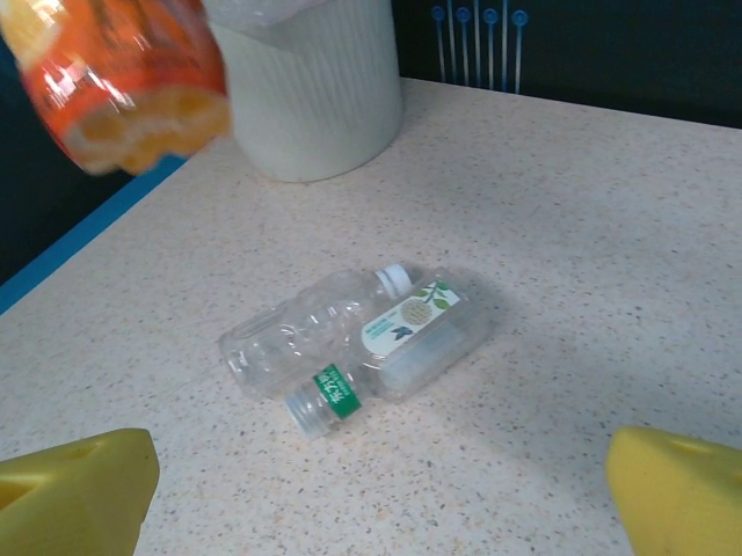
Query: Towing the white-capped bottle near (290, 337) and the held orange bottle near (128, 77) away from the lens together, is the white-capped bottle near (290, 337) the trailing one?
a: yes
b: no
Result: b: no
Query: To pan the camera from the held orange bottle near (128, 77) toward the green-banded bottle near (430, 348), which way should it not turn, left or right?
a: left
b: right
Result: a: left
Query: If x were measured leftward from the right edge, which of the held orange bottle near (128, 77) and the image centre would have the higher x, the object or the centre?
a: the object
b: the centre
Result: a: the object
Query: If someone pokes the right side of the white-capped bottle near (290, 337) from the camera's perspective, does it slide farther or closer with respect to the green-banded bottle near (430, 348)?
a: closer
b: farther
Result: b: farther
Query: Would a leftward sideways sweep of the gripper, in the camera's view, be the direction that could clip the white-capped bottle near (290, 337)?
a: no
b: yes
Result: b: yes
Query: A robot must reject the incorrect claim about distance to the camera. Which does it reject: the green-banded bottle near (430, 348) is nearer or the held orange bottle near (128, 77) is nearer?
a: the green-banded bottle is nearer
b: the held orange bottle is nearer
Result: a: the green-banded bottle is nearer
